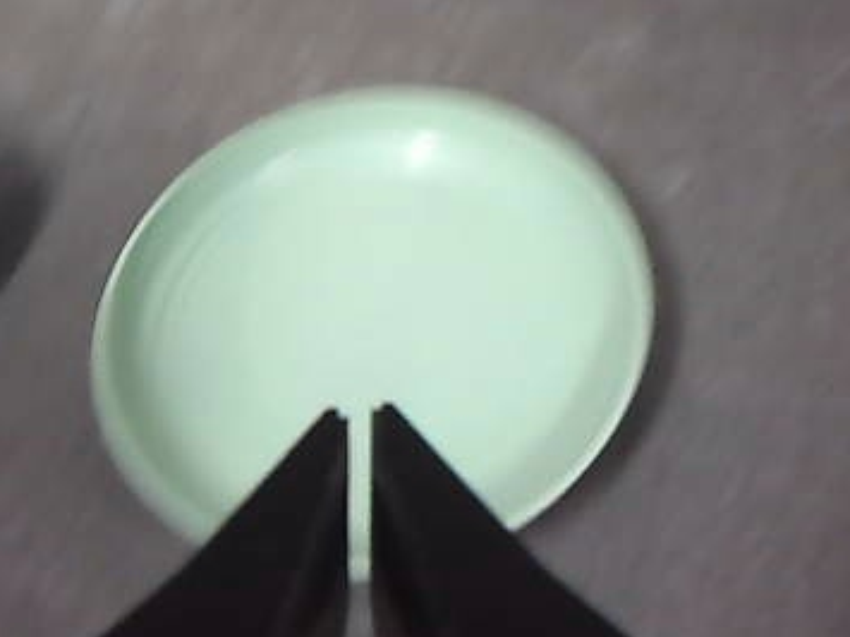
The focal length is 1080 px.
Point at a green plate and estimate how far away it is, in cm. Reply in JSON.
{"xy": [413, 247], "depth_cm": 42.5}
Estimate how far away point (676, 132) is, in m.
0.440
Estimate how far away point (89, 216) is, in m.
0.471
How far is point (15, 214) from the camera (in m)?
0.480
